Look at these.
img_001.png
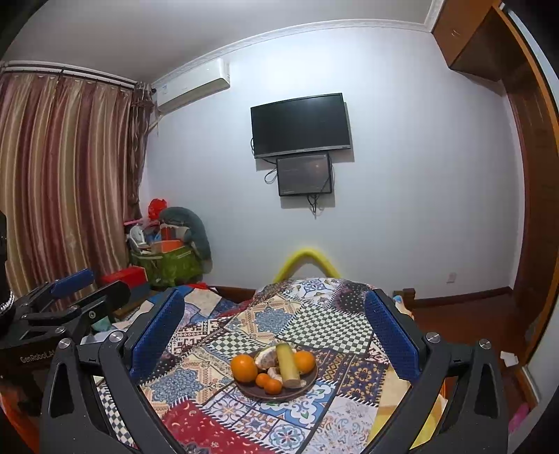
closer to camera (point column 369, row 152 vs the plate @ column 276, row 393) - the plate @ column 276, row 393
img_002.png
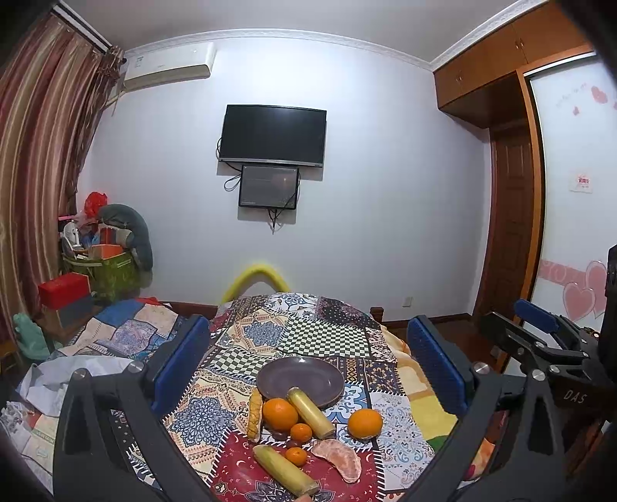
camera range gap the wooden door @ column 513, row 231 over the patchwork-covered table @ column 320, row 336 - 0.81 m
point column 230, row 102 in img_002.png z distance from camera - 1.45 m
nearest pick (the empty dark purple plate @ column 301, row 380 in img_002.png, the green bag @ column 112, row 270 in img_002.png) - the empty dark purple plate
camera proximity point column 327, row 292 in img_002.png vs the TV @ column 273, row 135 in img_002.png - the TV @ column 273, row 135 in img_002.png
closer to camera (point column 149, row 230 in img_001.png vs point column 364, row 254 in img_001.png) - point column 364, row 254 in img_001.png
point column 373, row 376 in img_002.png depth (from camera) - 0.51 m
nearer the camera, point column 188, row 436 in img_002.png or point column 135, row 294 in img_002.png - point column 188, row 436 in img_002.png
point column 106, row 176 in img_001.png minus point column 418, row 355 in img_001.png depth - 1.42 m
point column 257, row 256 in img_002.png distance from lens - 1.67 m
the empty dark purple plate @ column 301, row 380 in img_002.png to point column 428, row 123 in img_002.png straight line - 2.12 m
